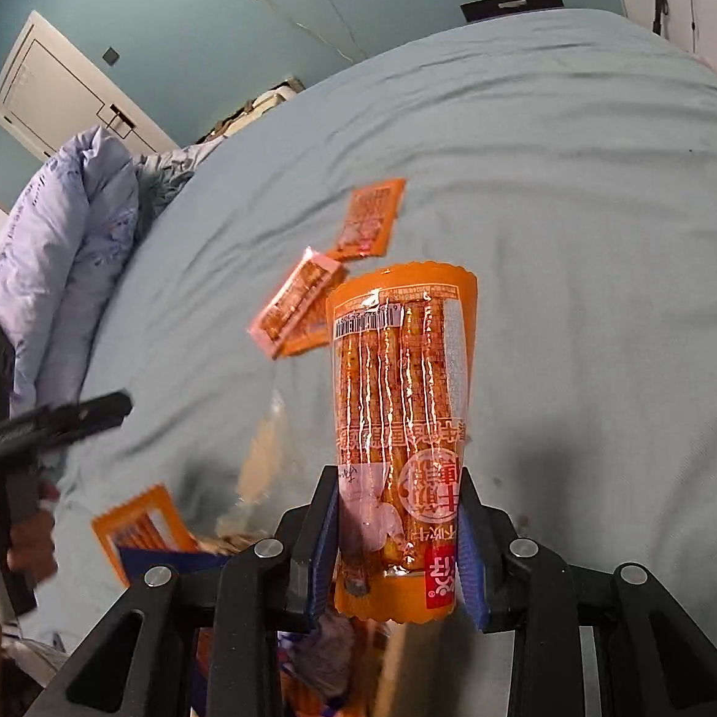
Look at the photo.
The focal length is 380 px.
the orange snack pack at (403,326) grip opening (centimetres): 3.6
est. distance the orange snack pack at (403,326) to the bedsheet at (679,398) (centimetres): 18.2
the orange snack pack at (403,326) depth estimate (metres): 0.105
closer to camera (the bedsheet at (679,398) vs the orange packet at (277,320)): bedsheet
